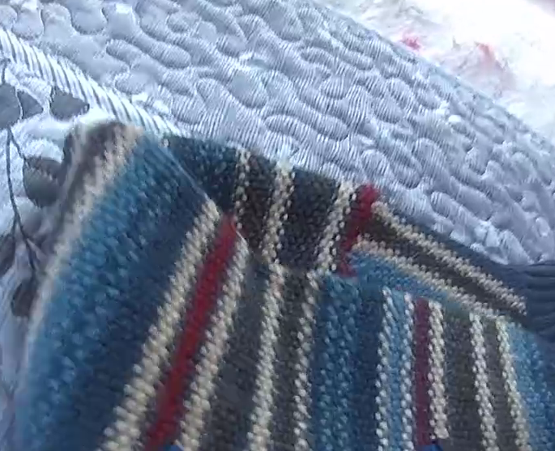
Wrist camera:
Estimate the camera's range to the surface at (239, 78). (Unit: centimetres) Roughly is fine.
I'd estimate 28 centimetres.

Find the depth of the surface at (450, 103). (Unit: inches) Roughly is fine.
The camera is 13 inches from the surface at (450, 103).

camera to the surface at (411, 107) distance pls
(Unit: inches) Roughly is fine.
That's 12 inches.

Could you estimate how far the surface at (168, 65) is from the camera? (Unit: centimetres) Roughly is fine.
It's roughly 26 centimetres from the lens.

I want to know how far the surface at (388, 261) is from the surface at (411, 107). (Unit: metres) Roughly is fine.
Around 0.12 metres, point to point.

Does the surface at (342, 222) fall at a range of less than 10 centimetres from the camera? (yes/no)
No

